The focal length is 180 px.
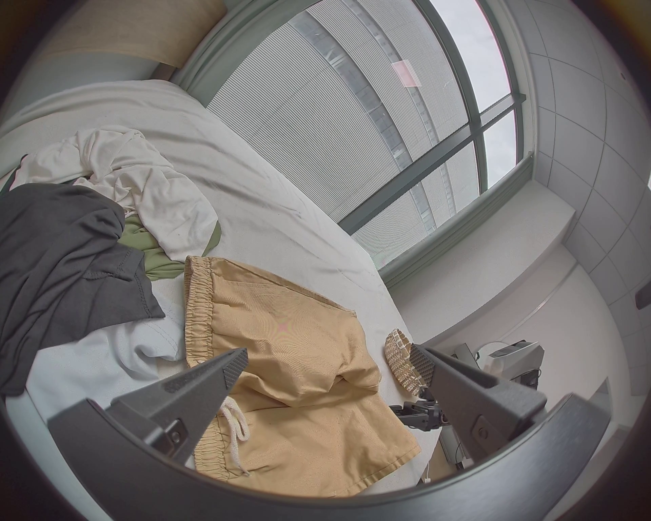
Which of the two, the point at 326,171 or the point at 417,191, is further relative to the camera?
the point at 417,191

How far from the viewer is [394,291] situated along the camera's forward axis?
2.080 meters

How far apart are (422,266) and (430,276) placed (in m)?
0.155

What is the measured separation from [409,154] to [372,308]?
1.277m

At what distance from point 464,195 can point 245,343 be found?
7.322 ft

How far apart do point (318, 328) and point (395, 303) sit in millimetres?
1920

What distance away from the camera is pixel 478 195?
157.2cm

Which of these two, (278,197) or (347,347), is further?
(278,197)

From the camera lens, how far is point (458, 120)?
3.404ft

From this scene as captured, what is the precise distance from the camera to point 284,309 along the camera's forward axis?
0.305m

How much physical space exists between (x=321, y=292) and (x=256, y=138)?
1.016 metres

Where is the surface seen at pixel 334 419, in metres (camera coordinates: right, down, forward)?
(0.017, 0.275, 0.239)

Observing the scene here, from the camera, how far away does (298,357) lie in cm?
19.9

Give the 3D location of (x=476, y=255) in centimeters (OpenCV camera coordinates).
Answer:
(171.2, -6.0, 160.1)

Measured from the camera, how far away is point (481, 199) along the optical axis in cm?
142.5

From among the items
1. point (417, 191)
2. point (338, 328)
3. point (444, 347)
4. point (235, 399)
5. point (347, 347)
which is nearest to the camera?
point (235, 399)

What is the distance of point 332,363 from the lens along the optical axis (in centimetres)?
23.9

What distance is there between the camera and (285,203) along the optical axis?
69.7 cm

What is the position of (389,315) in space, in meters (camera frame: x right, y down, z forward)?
(0.355, 0.302, 0.912)

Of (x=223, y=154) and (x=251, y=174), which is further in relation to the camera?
(x=251, y=174)

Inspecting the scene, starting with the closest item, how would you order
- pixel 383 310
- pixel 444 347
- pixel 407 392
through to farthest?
pixel 407 392, pixel 383 310, pixel 444 347

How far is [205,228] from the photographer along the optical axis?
25.4cm

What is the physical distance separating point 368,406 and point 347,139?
1356 millimetres
